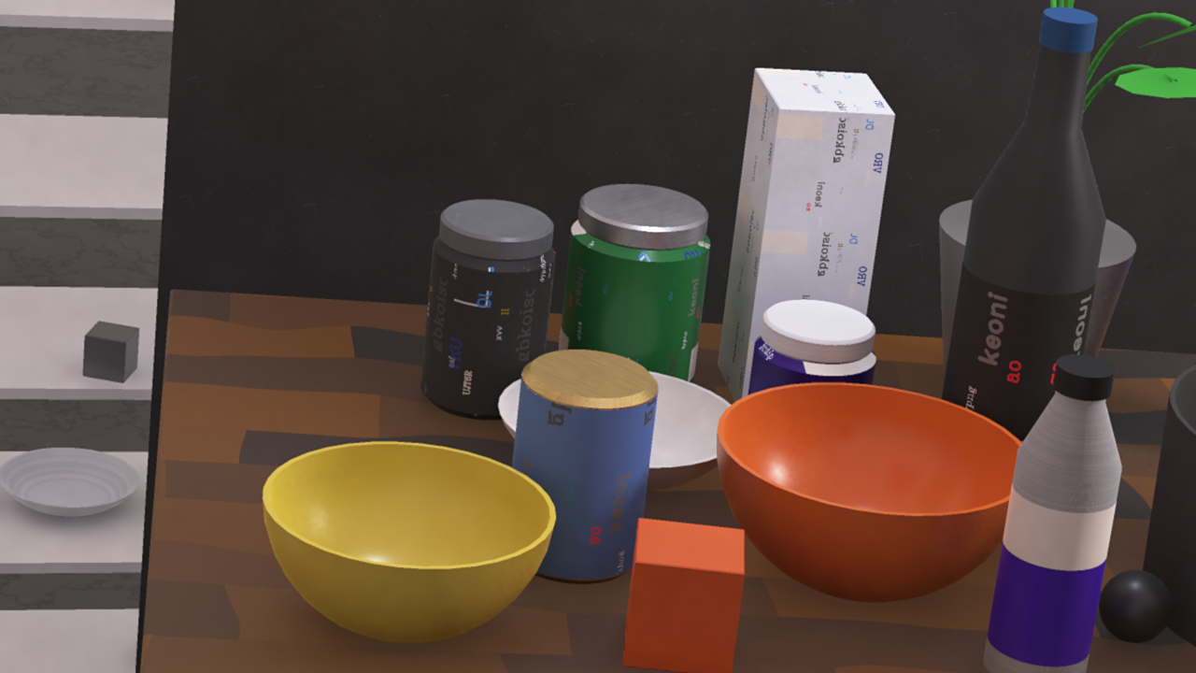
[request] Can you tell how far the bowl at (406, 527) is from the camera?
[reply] 183 centimetres.
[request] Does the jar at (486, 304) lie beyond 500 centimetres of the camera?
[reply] No.
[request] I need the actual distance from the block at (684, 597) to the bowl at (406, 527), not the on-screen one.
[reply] 18 centimetres.
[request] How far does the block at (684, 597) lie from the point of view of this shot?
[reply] 174 centimetres.
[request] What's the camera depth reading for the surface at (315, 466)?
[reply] 181 centimetres.
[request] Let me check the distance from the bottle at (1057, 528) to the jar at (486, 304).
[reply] 41 centimetres.
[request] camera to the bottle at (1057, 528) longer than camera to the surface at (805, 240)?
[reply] No.
